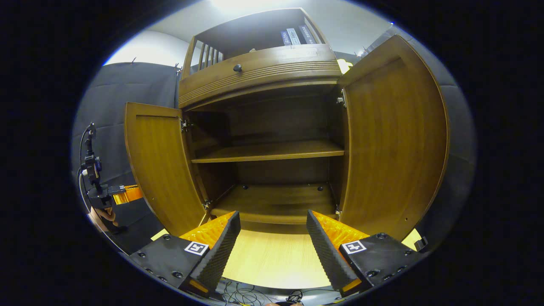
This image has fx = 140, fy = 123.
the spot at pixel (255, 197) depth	63.4 cm.
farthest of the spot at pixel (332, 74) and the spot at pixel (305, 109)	The spot at pixel (305, 109).
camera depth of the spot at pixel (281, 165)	73.0 cm.
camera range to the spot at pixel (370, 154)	22.2 cm.
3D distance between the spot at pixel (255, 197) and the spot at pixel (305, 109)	54.6 cm.
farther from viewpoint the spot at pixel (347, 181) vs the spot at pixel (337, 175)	The spot at pixel (337, 175).
